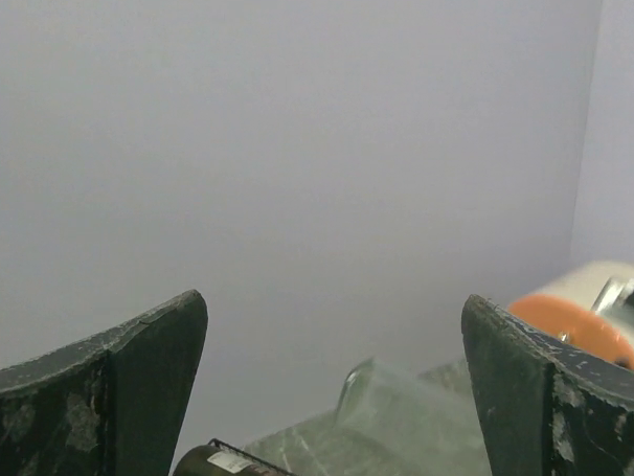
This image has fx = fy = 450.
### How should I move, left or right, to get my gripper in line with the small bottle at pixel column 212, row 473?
left

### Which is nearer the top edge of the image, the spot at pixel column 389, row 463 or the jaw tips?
the jaw tips

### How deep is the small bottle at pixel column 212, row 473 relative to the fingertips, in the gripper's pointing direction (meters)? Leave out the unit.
0.038

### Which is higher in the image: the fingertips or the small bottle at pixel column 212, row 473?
the fingertips

